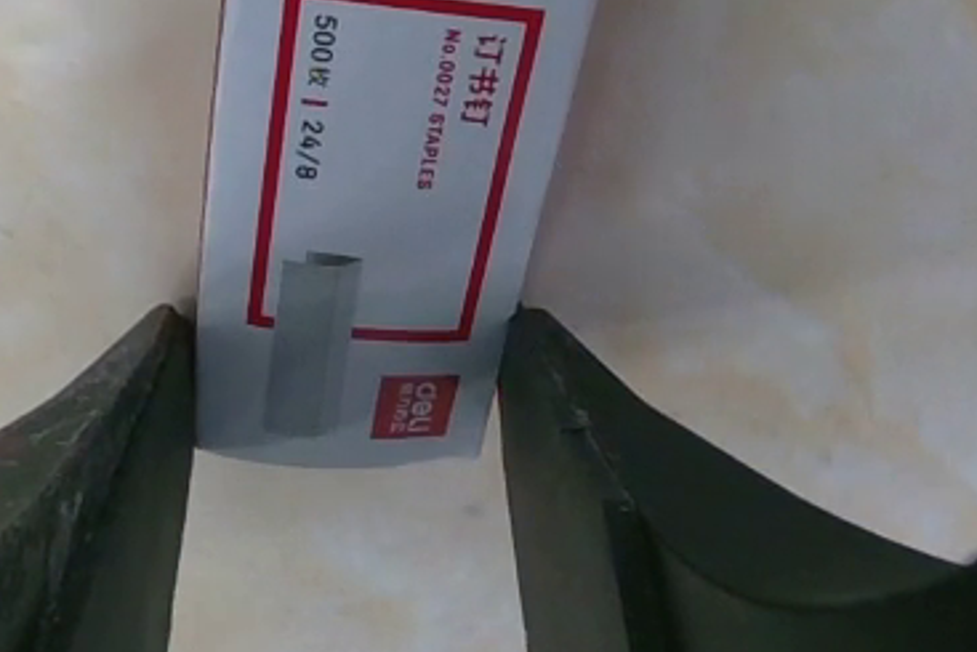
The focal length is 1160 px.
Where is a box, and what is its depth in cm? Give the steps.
Pixel: (405, 17)
Edge pixels: (210, 166), (539, 213)
Size in pixels = √((539 − 210)² + (213 − 166)²) = 332 px
Physical size ≈ 3.7 cm
Distance = focal length × physical size ÷ size in pixels = 1160 × 3.7 ÷ 332 = 12.9 cm
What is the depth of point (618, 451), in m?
0.095
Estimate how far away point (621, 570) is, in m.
0.079
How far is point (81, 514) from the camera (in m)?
0.085
